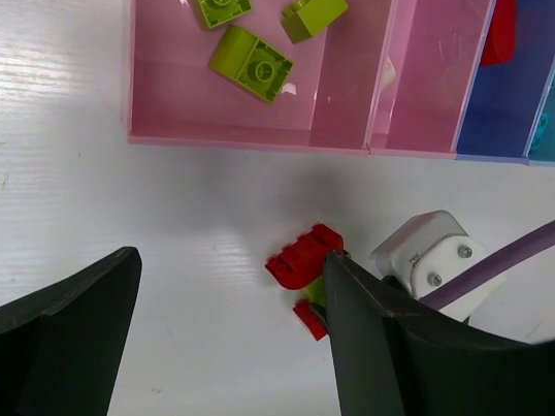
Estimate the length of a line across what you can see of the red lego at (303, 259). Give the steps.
Physical span ≈ 6.3 cm
Endpoints: (276, 280), (338, 235)
Span in pixels = √((338 − 276)² + (280 − 235)²) = 77 px
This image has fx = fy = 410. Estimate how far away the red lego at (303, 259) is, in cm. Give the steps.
Distance = focal length × physical span ÷ span in pixels = 410 × 6.3 ÷ 77 = 33.5 cm
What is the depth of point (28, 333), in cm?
7.5
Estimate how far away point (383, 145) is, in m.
0.281
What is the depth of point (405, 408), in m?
0.069
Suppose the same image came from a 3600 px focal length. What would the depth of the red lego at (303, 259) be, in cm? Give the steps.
Distance = focal length × physical span ÷ span in pixels = 3600 × 6.3 ÷ 77 = 294.5 cm
